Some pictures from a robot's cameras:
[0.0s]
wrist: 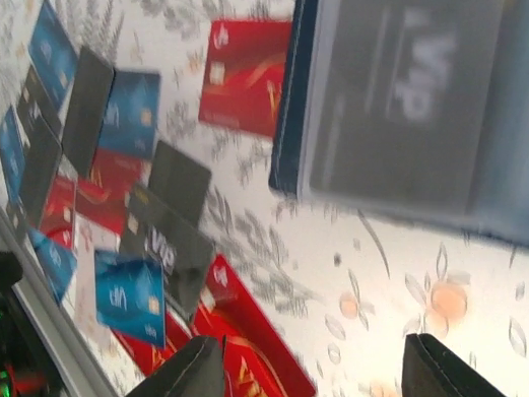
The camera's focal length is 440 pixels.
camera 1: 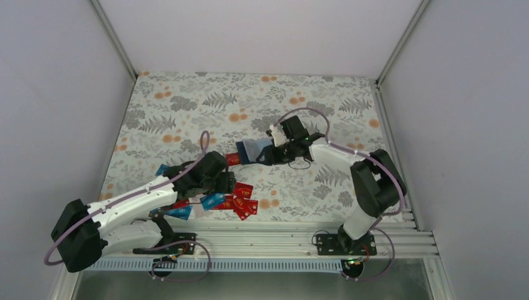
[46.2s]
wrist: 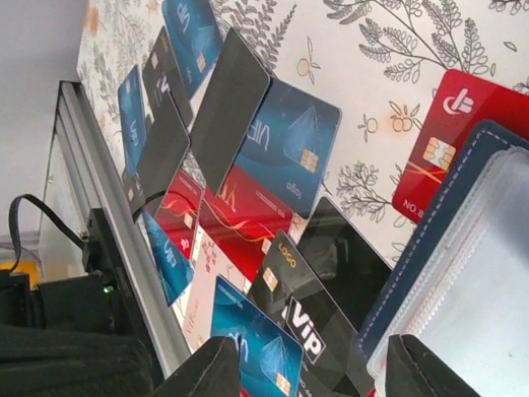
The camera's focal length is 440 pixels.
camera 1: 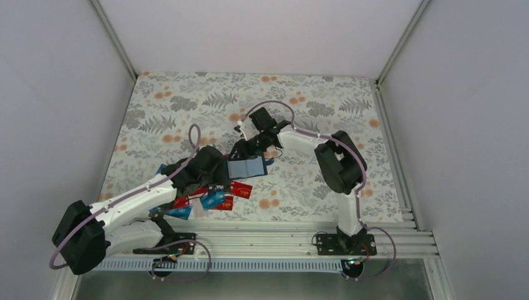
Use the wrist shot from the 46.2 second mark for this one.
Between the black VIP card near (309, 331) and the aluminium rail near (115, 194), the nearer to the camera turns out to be the black VIP card.
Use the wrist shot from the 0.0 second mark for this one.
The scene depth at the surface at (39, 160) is thirty-nine centimetres.
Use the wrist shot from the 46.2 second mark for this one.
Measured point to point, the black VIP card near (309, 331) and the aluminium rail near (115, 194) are twenty-nine centimetres apart.
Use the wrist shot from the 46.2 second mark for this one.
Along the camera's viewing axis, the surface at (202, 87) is twenty-eight centimetres out.
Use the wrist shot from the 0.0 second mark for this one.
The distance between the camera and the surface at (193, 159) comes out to twenty-four centimetres.
